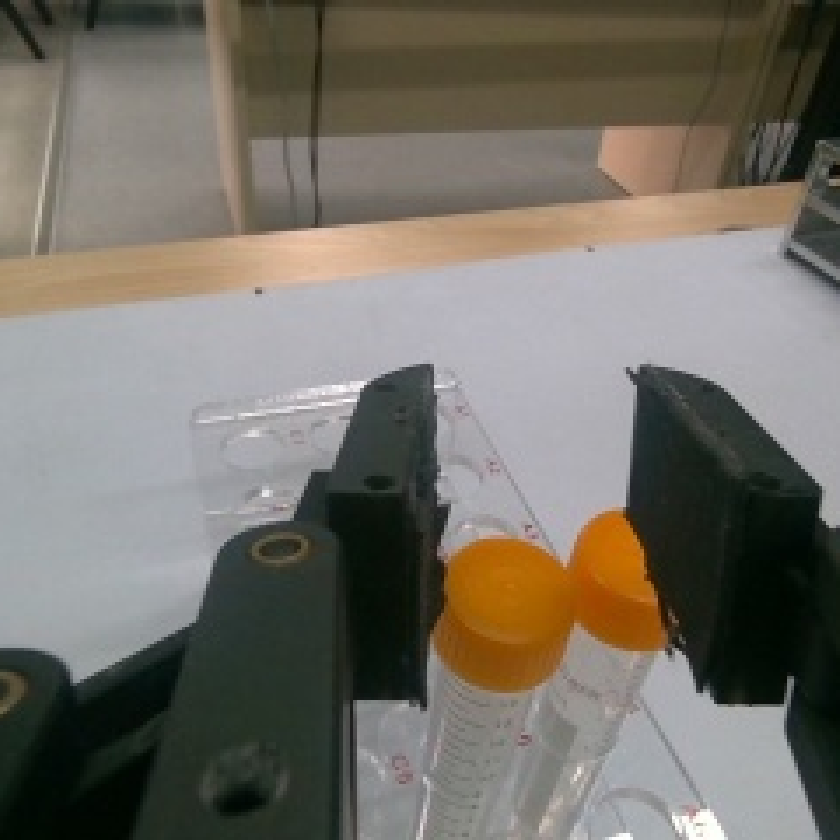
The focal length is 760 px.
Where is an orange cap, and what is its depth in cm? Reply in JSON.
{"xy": [502, 631], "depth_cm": 10.2}
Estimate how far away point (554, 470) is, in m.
0.311
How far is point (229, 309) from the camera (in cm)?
37.9
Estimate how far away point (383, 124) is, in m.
1.500
